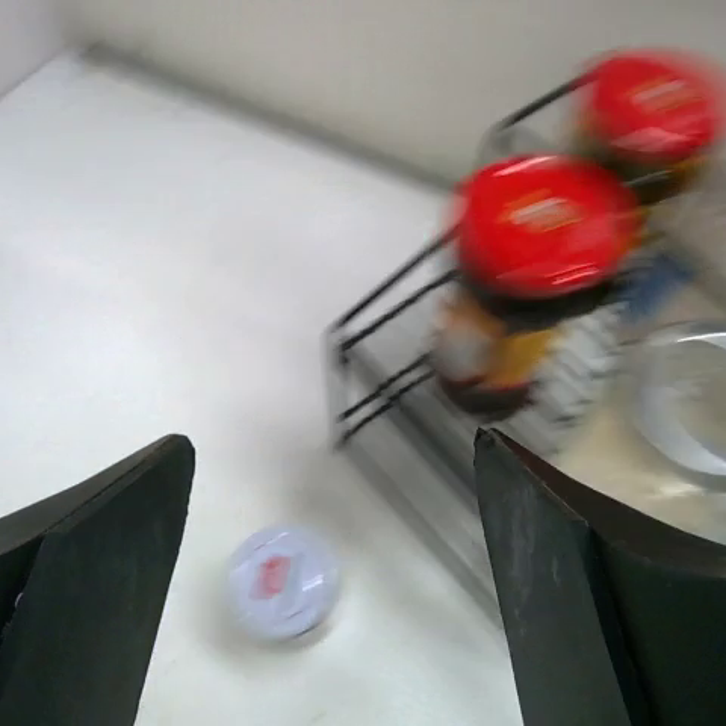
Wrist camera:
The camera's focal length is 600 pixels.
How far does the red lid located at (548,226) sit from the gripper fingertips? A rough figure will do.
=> 13 centimeters
